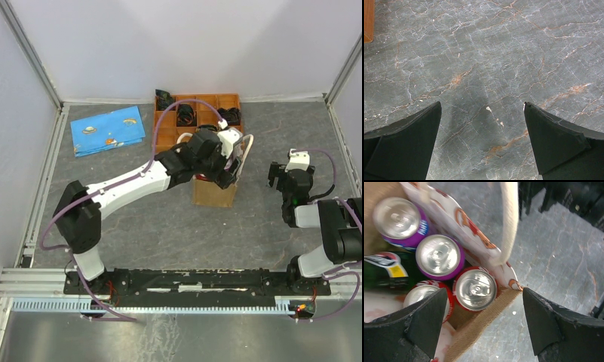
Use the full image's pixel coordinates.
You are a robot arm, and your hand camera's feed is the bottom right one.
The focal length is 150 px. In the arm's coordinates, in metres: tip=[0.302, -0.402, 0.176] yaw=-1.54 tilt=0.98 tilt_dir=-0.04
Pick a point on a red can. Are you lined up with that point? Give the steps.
Red can: at (472, 289)
Going straight down, the gripper lands at: (481, 289)
Offset right in the picture ≈ -0.011 m
Offset up in the picture ≈ 0.000 m
Picture right, in the arm's axes = (cos(yaw), sin(yaw)) = (cos(-1.54), sin(-1.54)) = (0.031, -1.000)
Picture up, in the arm's axes = (-sin(yaw), cos(yaw)) = (1.000, 0.031)
Move = offset right · picture right + offset up · picture up = -0.011 · (0.031, -1.000) + 0.000 · (1.000, 0.031) = (0.000, 0.011) m
Target = tip + move = (0.302, -0.402) + (0.000, 0.011) = (0.302, -0.391) m
Length of the move = √(0.000² + 0.011²) = 0.011 m
Lined up (within 0.02 m)? 0.011 < 0.02, so yes
